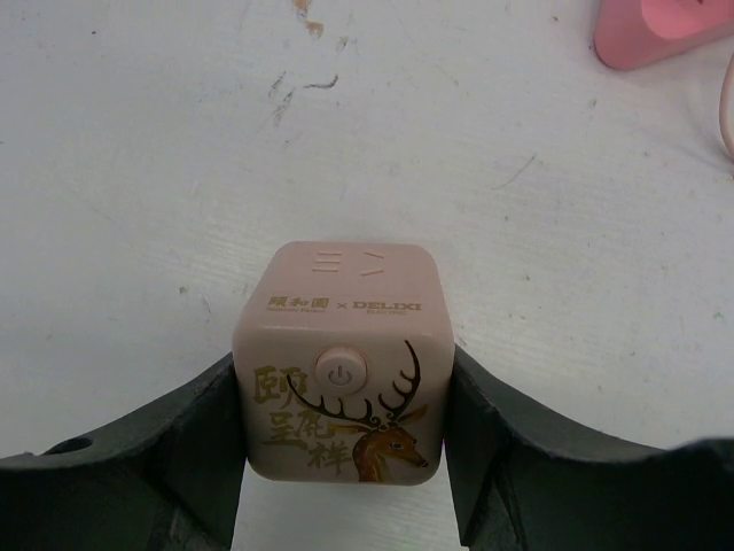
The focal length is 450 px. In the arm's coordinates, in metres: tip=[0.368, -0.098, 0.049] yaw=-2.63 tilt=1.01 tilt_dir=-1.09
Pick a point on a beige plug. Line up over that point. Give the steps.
Beige plug: at (342, 341)
Going straight down, the gripper lands at: (349, 353)
Error right in the picture ≈ -0.002 m
Error up in the picture ≈ 0.002 m
Picture right, in the arm's axes = (cos(yaw), sin(yaw)) = (cos(-2.63), sin(-2.63)) = (-0.872, -0.490)
Picture up, in the arm's axes = (-sin(yaw), cos(yaw)) = (0.490, -0.872)
Move = error right × picture right + error up × picture up = -0.002 × (-0.872, -0.490) + 0.002 × (0.490, -0.872) = (0.003, -0.001) m
New position = tip + move = (0.368, -0.098) + (0.003, -0.001) = (0.371, -0.099) m
Length of the move = √(0.003² + (-0.001)²) = 0.003 m
Lined up to begin with (within 0.02 m)? 0.003 < 0.02, so yes
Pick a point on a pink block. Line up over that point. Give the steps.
Pink block: at (638, 33)
Going straight down, the gripper lands at: (349, 353)
Error right in the picture ≈ 0.120 m
Error up in the picture ≈ 0.134 m
Picture right, in the arm's axes = (cos(yaw), sin(yaw)) = (cos(-2.63), sin(-2.63)) = (-0.872, -0.490)
Picture up, in the arm's axes = (-sin(yaw), cos(yaw)) = (0.490, -0.872)
Move = error right × picture right + error up × picture up = 0.120 × (-0.872, -0.490) + 0.134 × (0.490, -0.872) = (-0.039, -0.176) m
New position = tip + move = (0.368, -0.098) + (-0.039, -0.176) = (0.329, -0.274) m
Length of the move = √((-0.039)² + (-0.176)²) = 0.180 m
Lined up to begin with (within 0.02 m)? 0.180 ≥ 0.02, so no
